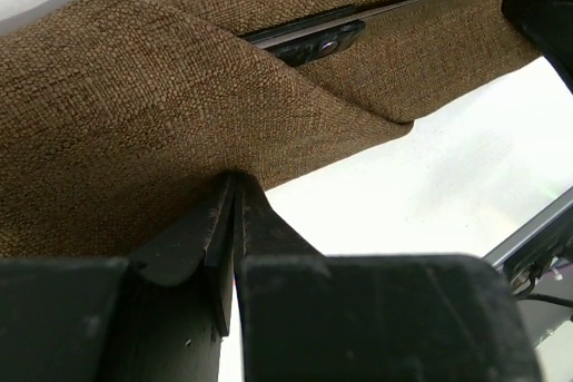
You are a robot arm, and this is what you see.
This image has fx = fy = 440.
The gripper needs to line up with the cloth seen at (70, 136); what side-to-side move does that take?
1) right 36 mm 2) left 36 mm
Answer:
2)
